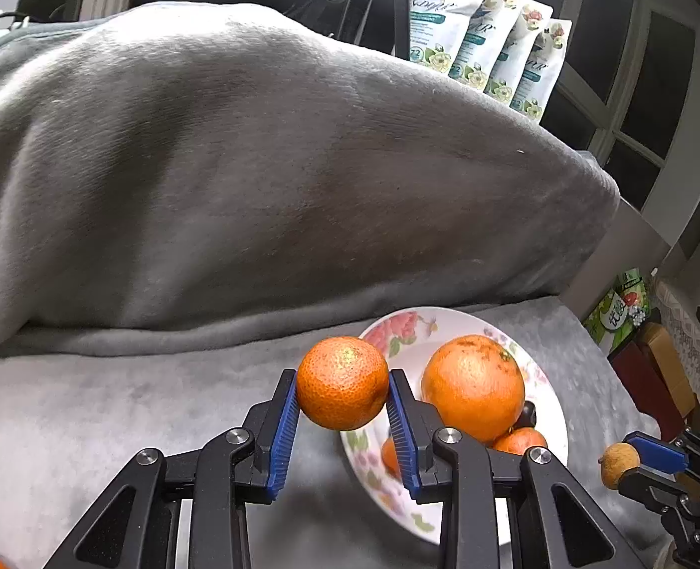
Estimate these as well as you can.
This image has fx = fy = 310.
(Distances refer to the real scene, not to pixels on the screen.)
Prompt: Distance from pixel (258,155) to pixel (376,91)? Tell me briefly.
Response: Close to 7 centimetres.

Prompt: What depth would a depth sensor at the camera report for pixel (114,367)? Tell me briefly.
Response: I'd say 16 centimetres.

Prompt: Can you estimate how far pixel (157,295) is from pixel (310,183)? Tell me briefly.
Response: Straight line: 12 centimetres.

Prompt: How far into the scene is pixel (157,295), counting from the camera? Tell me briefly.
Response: Maybe 17 centimetres.

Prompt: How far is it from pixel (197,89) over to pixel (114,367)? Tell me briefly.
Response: I'd say 18 centimetres.

